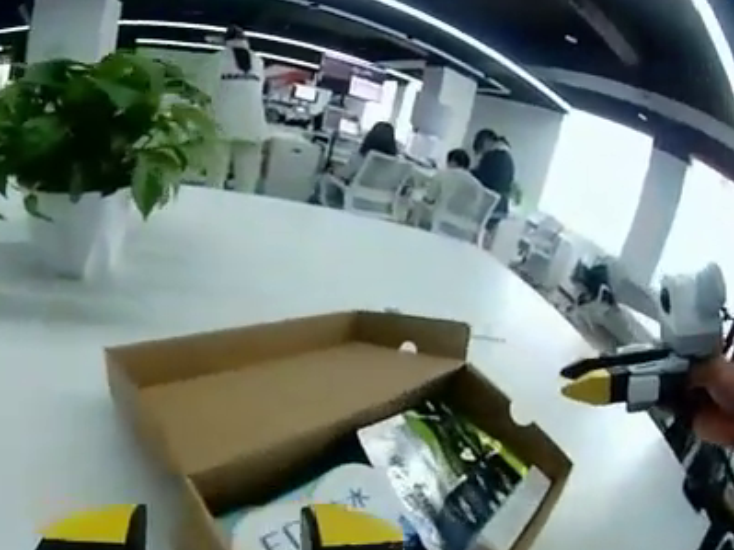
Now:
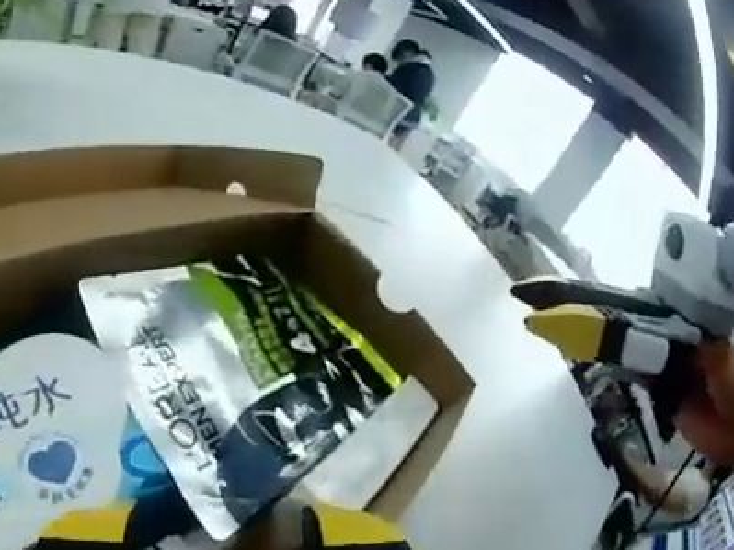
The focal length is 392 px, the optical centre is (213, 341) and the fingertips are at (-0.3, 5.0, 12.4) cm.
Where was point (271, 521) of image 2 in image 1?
out of view
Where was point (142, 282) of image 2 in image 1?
[385, 428]
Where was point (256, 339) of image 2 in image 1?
[445, 455]
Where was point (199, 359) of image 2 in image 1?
[420, 471]
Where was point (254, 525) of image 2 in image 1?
out of view
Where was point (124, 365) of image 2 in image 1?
[387, 478]
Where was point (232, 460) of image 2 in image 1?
[443, 528]
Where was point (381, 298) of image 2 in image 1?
[512, 418]
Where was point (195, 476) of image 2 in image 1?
[428, 537]
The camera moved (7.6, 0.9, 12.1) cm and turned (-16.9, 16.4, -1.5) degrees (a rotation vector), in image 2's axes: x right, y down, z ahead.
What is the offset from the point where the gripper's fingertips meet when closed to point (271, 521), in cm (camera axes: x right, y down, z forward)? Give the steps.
In image 1: out of view, so can't triangulate
Depth by eye ≈ 14.5 cm
Right of the camera ≈ 2.3 cm
Down from the camera ≈ 7.3 cm
Offset = (right, down, depth) - fingertips = (2.3, 7.3, 14.5) - (-0.3, 5.0, 12.4) = (2.6, 2.3, 2.1) cm
Between the fingers? no
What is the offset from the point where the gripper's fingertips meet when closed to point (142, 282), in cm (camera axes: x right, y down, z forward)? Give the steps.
In image 1: (385, 428)
Lens distortion: too large to triangulate
Depth by eye ≈ 17.3 cm
Right of the camera = (x - centre x) · depth / focal length = (142 - 213) · 17.3 / 392 = -3.1 cm
Down from the camera = (y - centre y) · depth / focal length = (282 - 341) · 17.3 / 392 = -2.6 cm
Offset = (right, down, depth) - fingertips = (-3.1, -2.6, 17.3) - (-0.3, 5.0, 12.4) = (-2.8, -7.6, 4.9) cm
Between the fingers? no
